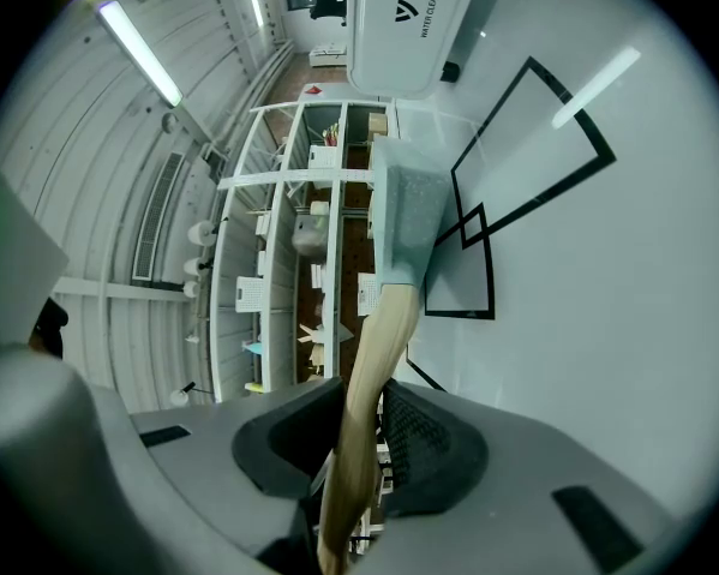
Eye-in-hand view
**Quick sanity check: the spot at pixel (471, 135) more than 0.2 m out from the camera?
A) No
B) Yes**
A

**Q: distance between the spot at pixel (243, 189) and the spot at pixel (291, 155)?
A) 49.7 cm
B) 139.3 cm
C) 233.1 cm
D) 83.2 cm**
A

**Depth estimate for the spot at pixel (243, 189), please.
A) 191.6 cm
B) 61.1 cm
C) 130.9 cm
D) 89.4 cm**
C

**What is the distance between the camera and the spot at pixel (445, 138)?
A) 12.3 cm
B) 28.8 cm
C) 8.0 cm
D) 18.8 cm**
A

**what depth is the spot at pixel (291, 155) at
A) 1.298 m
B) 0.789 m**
A

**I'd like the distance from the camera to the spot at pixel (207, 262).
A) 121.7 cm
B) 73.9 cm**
A

